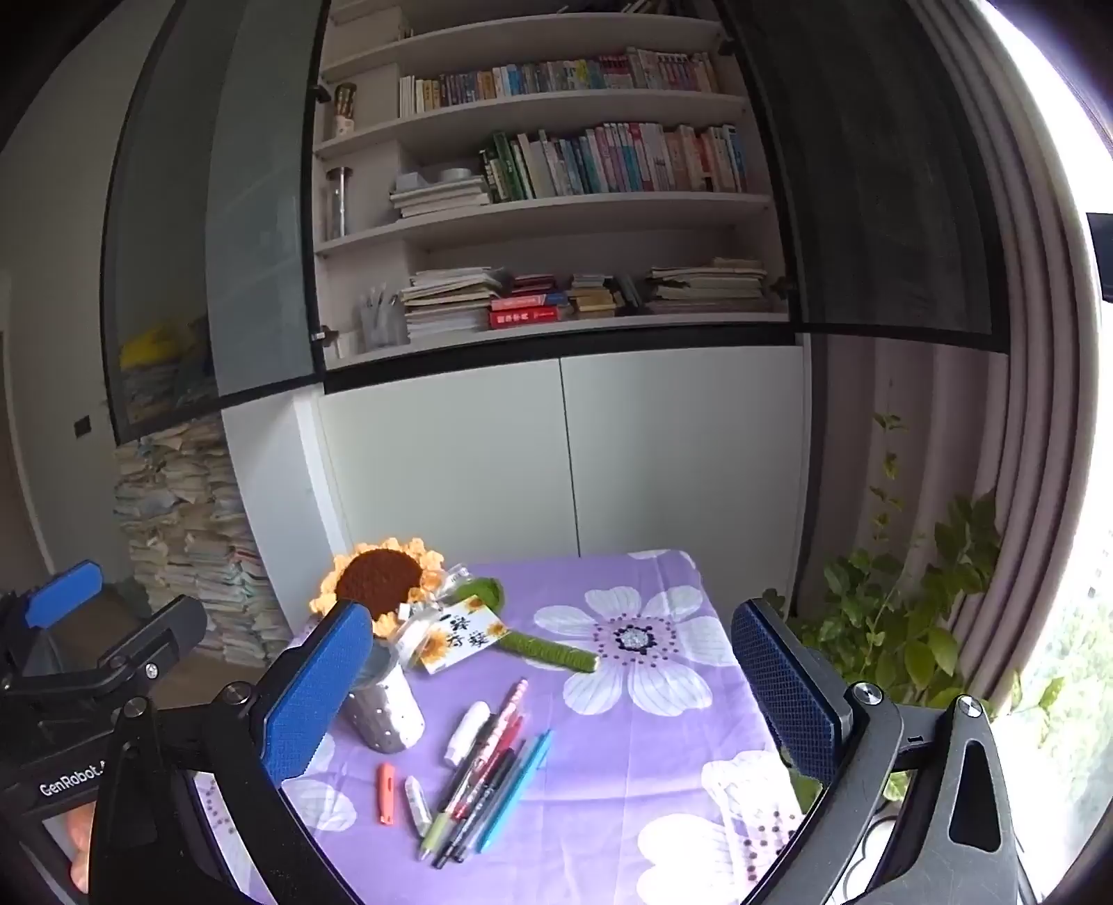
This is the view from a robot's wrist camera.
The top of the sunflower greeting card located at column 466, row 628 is 1.4 inches above the table.
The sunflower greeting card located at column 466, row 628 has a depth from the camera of 19.4 inches.
